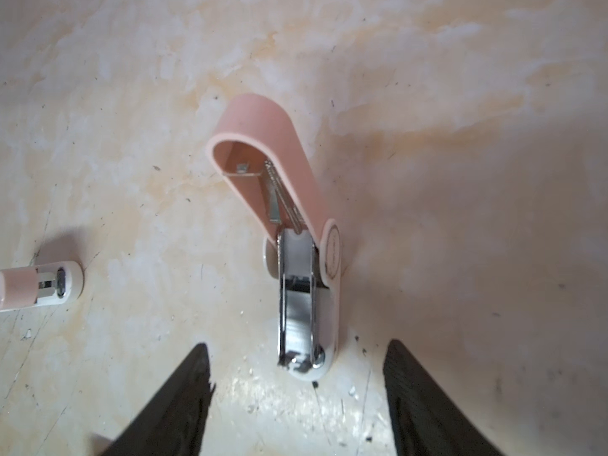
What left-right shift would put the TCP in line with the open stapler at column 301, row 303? right by 0.4 cm
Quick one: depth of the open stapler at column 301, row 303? 11.6 cm
